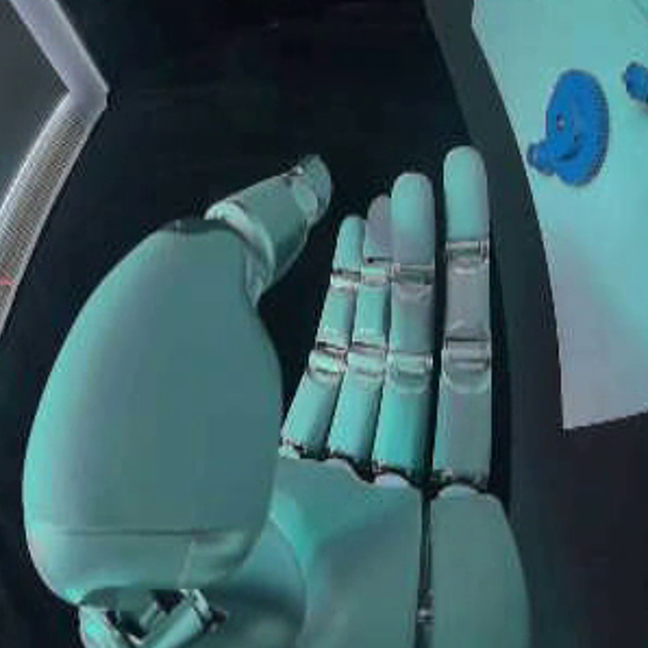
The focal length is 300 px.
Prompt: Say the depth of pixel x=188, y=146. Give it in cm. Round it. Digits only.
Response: 81

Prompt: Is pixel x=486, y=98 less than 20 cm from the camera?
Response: No.

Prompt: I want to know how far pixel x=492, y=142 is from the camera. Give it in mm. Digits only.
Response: 298

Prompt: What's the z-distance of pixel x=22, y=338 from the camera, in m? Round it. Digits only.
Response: 0.70

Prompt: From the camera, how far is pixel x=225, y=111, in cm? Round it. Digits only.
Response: 83

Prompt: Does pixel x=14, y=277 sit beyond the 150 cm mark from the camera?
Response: No.

